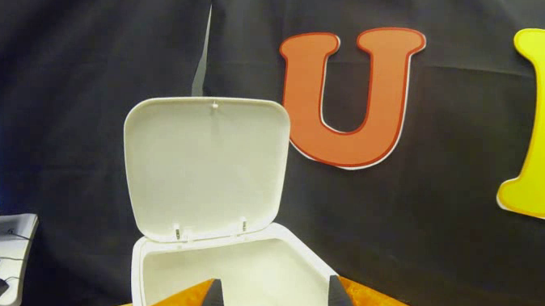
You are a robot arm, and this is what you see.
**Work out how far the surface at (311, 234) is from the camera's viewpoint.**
54.7 centimeters

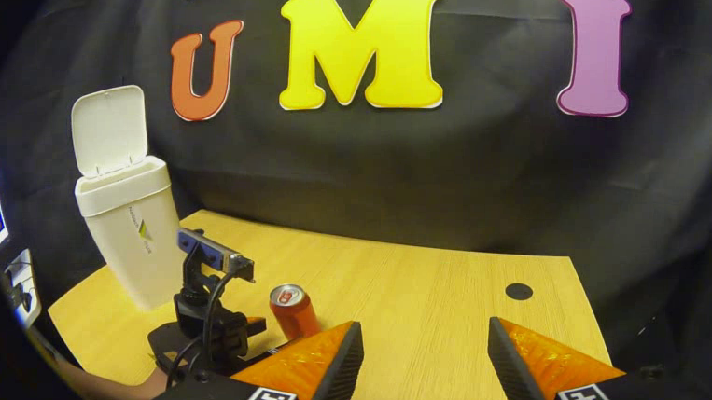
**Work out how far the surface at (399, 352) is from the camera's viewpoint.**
39.9 centimeters

